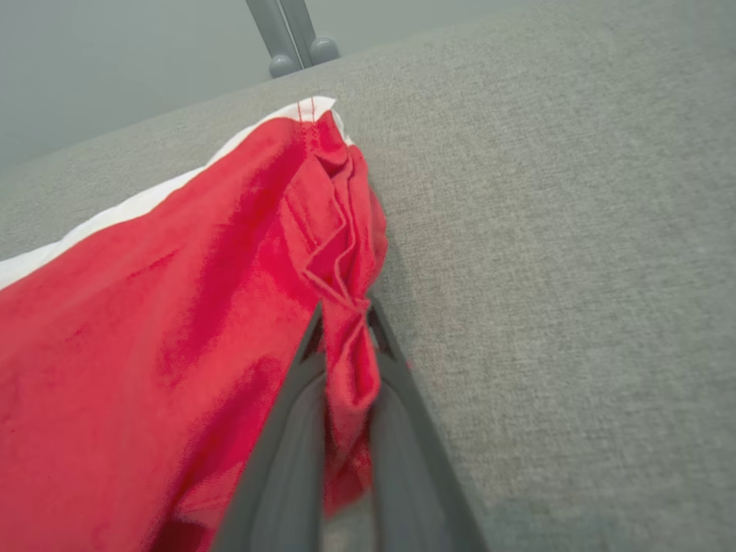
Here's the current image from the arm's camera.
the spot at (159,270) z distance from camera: 141 millimetres.
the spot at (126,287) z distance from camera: 139 millimetres.
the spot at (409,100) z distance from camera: 190 millimetres.
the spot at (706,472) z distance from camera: 91 millimetres.
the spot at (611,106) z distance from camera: 159 millimetres.
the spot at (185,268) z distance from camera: 128 millimetres.
